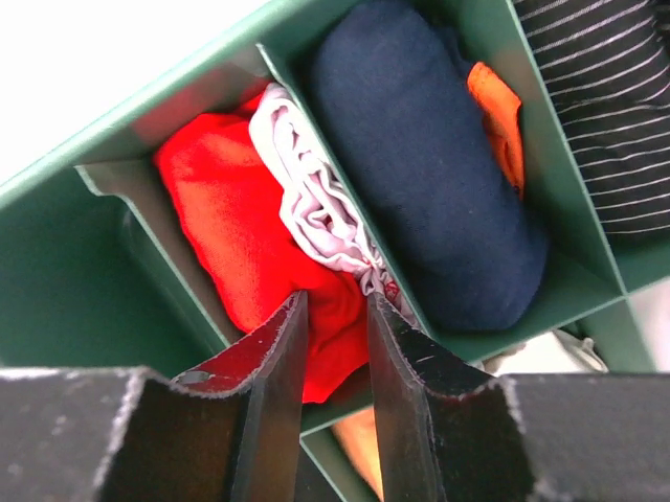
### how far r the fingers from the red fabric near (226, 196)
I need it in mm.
about 54 mm

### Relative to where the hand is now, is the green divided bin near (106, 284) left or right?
left

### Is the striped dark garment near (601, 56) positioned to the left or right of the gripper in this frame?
right

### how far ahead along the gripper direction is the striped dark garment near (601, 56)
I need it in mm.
about 35 mm

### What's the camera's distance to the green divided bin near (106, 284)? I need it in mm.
about 173 mm

